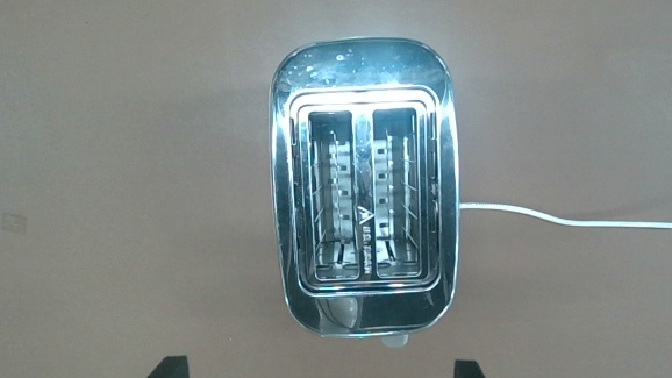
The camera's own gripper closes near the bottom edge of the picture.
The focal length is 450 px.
### As viewed from the wrist camera, by how much is the toaster located at (362, 205) above or below the gripper's line? Round it.
Roughly 4cm up.

